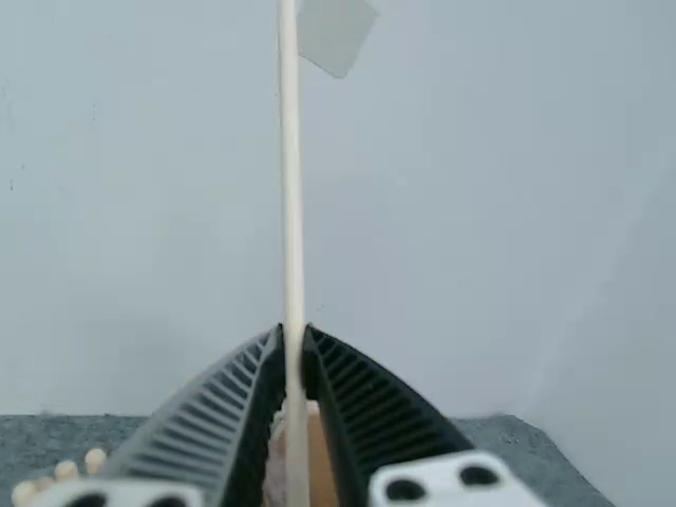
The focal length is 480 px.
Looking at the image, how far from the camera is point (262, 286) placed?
0.509 metres

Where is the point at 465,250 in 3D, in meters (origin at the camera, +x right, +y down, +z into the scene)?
(0.153, -0.010, 0.557)

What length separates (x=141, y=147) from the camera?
426 mm

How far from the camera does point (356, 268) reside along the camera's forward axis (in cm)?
52.9

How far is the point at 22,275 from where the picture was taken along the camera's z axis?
0.436 m

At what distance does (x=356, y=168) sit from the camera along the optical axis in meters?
0.485

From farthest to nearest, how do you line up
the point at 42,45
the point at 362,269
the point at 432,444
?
1. the point at 362,269
2. the point at 42,45
3. the point at 432,444

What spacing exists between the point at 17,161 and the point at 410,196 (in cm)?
36.5

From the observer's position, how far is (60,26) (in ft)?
1.235

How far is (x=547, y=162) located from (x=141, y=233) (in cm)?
44.8

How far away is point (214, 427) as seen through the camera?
3.56 inches

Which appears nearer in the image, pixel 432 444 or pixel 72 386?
pixel 432 444

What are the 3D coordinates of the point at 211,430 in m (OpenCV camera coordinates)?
(-0.023, 0.032, 0.089)

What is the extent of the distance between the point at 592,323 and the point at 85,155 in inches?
26.02

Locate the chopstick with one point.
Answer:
(288, 211)

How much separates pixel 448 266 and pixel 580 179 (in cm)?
19.4

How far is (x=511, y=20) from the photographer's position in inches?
18.71
